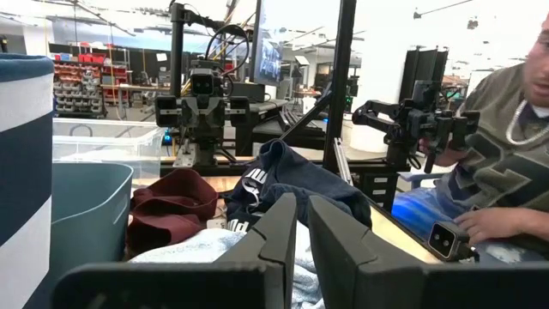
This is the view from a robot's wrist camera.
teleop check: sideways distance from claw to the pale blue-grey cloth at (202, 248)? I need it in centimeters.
My estimate is 10.2 centimeters left.
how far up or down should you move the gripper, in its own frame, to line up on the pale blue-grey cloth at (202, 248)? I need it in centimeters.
It's 16.7 centimeters down.
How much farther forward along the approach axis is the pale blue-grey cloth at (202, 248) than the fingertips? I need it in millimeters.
Still 185 millimeters.
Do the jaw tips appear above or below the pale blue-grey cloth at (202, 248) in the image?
In the image, the jaw tips are above the pale blue-grey cloth at (202, 248).
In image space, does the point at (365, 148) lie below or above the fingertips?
The point at (365, 148) appears above the fingertips in the 2D image.
